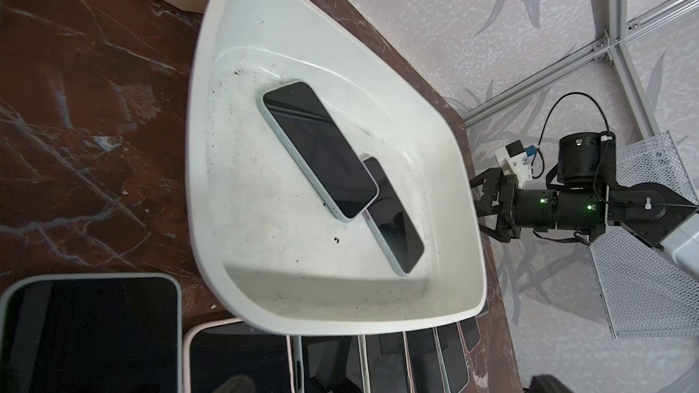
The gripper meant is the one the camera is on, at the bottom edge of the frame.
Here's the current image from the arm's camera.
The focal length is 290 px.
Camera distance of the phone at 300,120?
29.9 centimetres
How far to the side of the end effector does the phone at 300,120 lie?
left by 9.4 centimetres
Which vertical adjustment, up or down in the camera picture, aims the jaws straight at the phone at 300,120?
up
